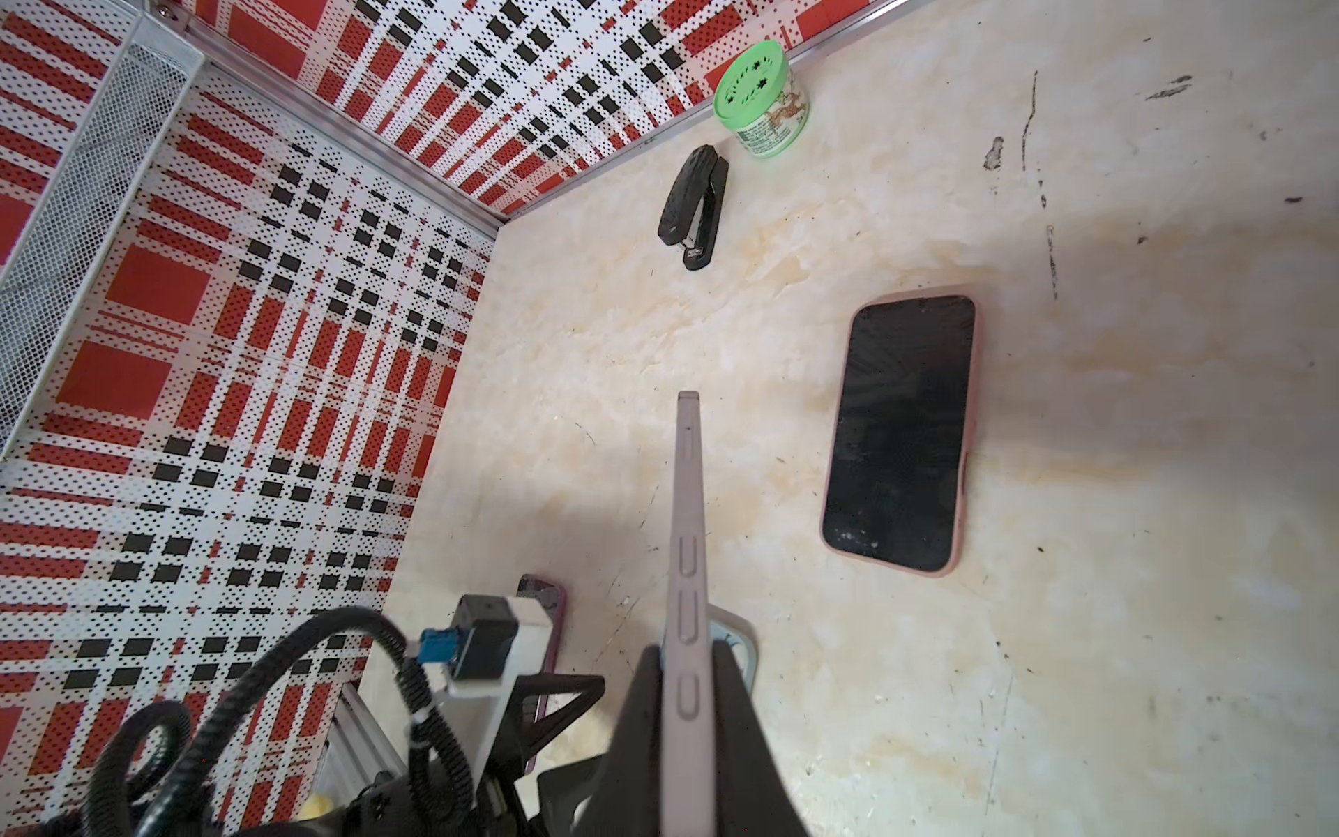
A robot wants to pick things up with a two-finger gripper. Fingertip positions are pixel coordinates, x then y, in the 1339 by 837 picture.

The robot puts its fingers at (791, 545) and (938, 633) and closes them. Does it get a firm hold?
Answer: No

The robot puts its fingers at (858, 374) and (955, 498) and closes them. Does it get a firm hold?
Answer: No

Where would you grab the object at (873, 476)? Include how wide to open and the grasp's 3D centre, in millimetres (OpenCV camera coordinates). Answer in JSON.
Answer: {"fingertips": [[829, 425], [993, 435]], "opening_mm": 90, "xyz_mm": [131, 12, 275]}

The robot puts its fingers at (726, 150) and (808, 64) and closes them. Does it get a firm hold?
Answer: Yes

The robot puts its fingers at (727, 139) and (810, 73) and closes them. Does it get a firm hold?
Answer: Yes

